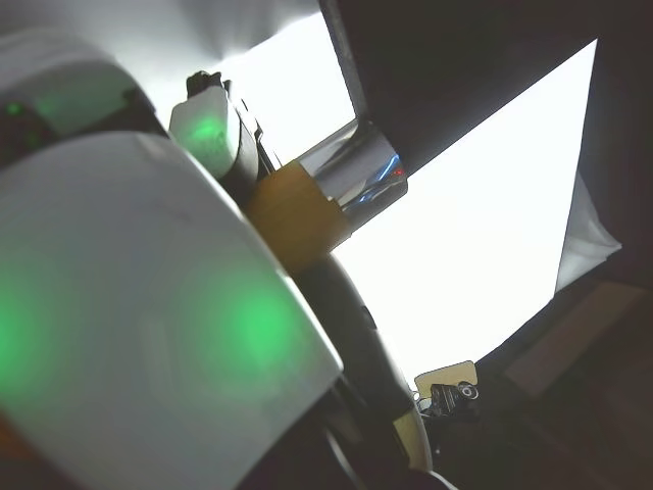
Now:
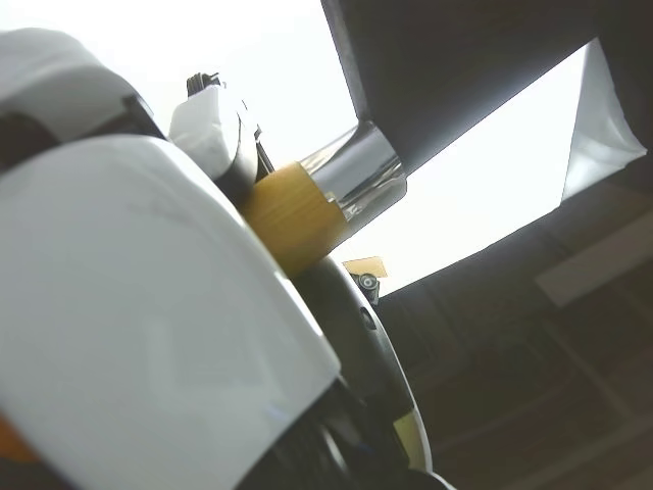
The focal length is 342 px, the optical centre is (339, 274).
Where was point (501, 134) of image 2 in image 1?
[519, 237]
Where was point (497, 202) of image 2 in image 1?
[512, 298]
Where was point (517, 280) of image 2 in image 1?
[488, 375]
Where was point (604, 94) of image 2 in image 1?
[583, 203]
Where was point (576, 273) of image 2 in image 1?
[541, 361]
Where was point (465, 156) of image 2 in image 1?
[493, 258]
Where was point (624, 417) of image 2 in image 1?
out of view
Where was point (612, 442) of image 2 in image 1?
out of view
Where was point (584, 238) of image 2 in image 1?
[537, 328]
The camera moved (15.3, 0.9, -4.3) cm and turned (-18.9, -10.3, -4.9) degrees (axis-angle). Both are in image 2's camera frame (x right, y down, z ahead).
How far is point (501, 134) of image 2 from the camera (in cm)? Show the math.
Match in image 1: (519, 237)
Lens distortion: small
With the camera's turn undone = (519, 237) rotated by (18.9, 10.3, 4.9) degrees = (639, 123)
Shift in x = 639 - 501 = 138 px
Pixels from centre = 639 - 339 = 300 px
Depth = (focal length × move right - pixels from centre × move ahead) / shift = (342 × 15.3 - 300 × (-4.3)) / 138 = (5232.6 - (-1290)) / 138 = 6522.6 / 138 = 47.3 cm
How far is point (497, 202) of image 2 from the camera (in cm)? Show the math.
Match in image 1: (512, 298)
Lens distortion: small
With the camera's turn undone = (512, 298) rotated by (18.9, 10.3, 4.9) degrees = (606, 199)
Shift in x = 606 - 497 = 109 px
Pixels from centre = 606 - 339 = 267 px
Depth = (focal length × move right - pixels from centre × move ahead) / shift = (342 × 15.3 - 267 × (-4.3)) / 109 = (5232.6 - (-1148.1)) / 109 = 6380.7 / 109 = 58.5 cm
